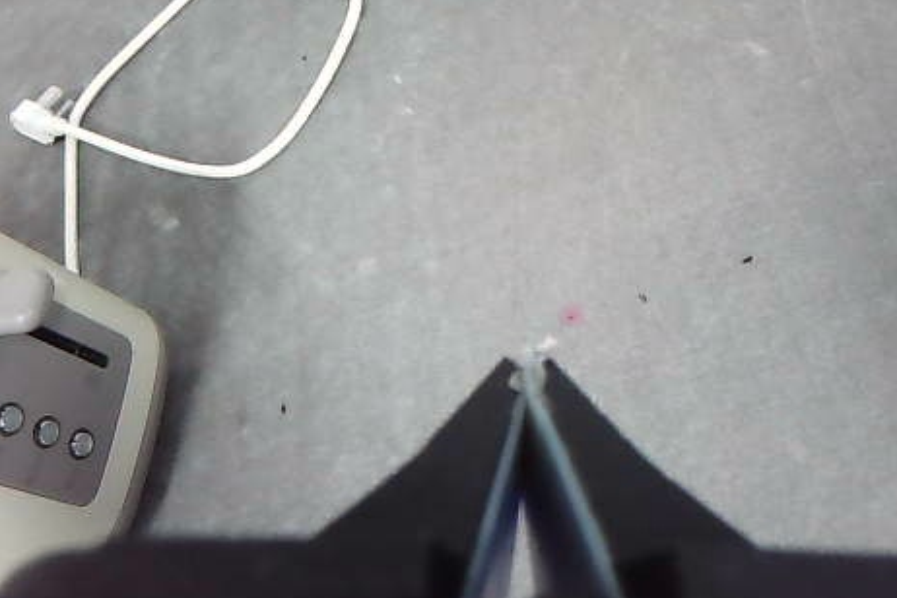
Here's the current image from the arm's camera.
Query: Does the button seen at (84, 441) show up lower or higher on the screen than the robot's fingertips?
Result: Lower.
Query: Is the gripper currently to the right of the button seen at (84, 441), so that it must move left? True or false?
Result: True.
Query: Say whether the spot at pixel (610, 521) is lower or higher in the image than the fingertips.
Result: Lower.
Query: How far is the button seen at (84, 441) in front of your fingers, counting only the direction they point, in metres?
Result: Approx. 0.218 metres.
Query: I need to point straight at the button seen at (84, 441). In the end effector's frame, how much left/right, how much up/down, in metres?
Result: Left by 0.207 metres, down by 0.172 metres.
